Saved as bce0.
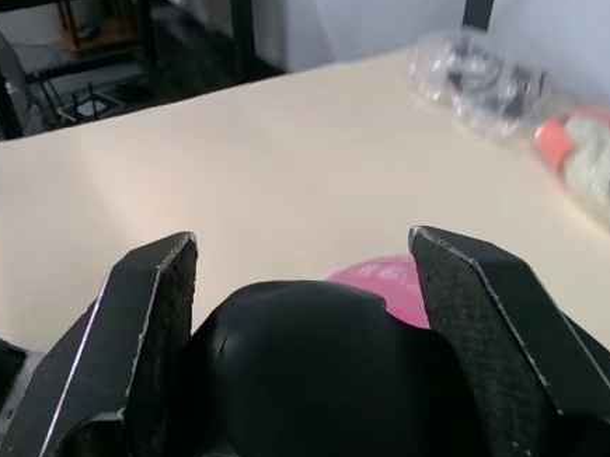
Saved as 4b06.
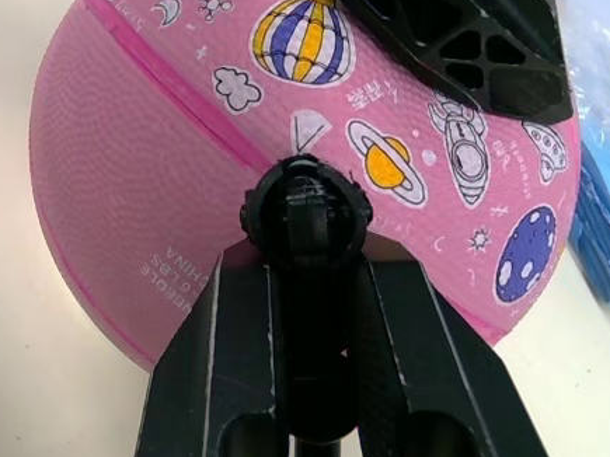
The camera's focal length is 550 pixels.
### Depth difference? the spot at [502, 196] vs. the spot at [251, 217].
1.6 inches, approximately.

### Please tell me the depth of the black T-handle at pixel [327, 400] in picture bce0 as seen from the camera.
Looks like 2.7 inches.

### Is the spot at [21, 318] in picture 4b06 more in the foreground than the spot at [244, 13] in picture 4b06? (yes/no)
No

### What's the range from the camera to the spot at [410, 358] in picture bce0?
3.0 inches or so.

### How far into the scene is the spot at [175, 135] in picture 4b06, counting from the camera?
About 4.0 inches from the camera.

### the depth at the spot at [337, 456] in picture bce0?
It's about 2.5 inches away.

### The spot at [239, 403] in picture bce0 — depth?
Maybe 2.6 inches.

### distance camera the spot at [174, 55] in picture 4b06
That's 4.0 inches.

